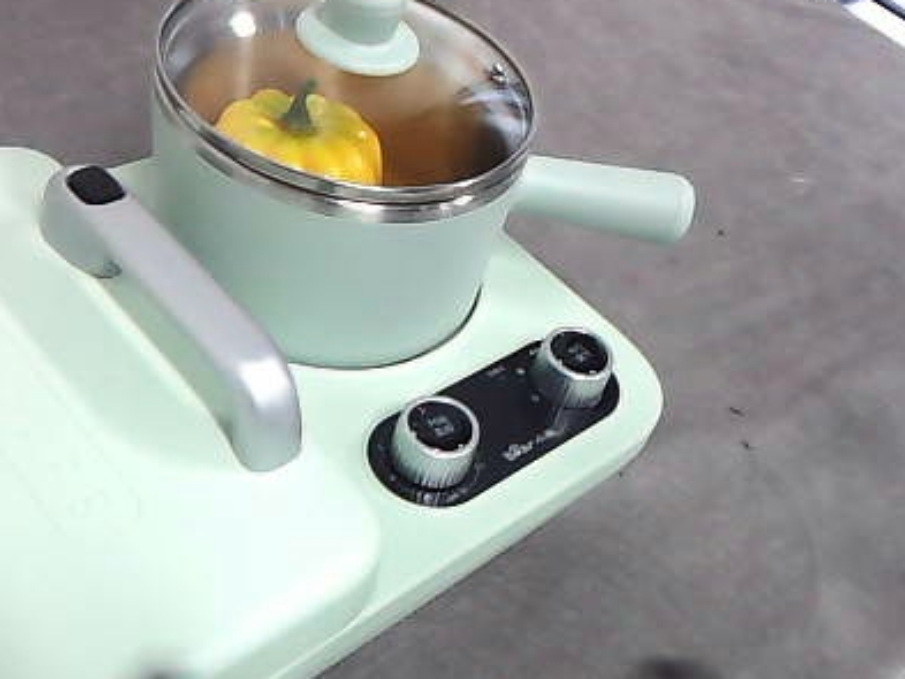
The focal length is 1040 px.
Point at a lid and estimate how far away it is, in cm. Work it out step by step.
Pixel: (344, 58)
Edges: (158, 50), (534, 110)
Size in the image = √((534 - 158)² + (110 - 50)²) = 381 px
Actual size ≈ 15.2 cm
Distance = focal length × actual size / size in the image = 1040 × 15.2 / 381 = 41.5 cm
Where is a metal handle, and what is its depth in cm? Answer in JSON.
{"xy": [180, 318], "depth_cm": 35.0}
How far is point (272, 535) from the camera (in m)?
0.34
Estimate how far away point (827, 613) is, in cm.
48.7
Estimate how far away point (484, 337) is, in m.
0.47
